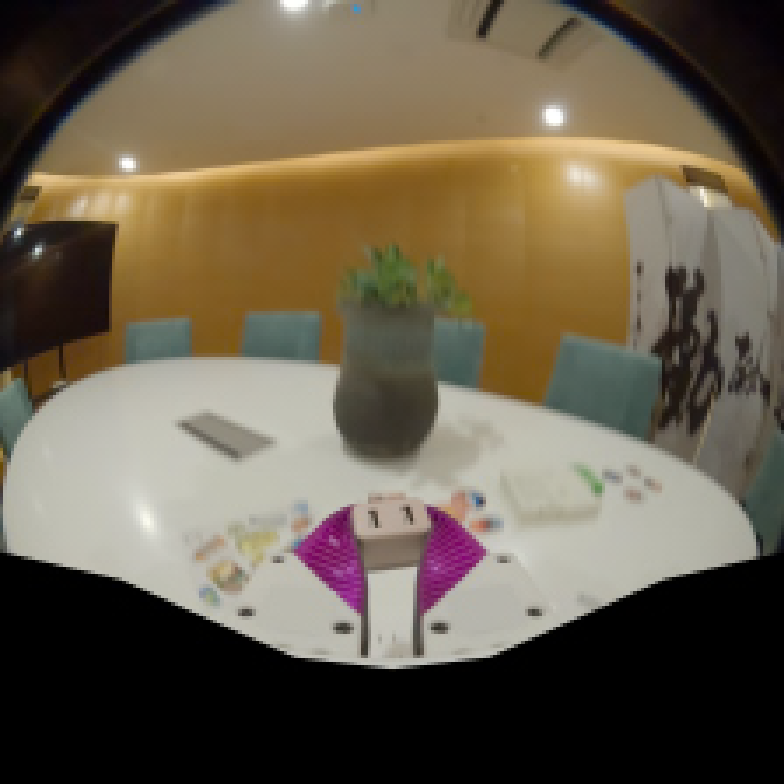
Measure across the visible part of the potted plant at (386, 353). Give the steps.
Real size ≈ 33.4 cm
Opposite edges: (354, 450), (415, 268)
Size in the image = √((415 − 354)² + (450 − 268)²) = 192 px
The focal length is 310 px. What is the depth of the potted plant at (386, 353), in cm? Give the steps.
Depth = focal length × real size ÷ size in the image = 310 × 33.4 ÷ 192 = 53.9 cm
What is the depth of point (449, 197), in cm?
228.8
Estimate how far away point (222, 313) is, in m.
2.683
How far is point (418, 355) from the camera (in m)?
0.516
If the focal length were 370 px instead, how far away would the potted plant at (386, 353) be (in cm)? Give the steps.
Depth = focal length × real size ÷ size in the image = 370 × 33.4 ÷ 192 = 64.4 cm
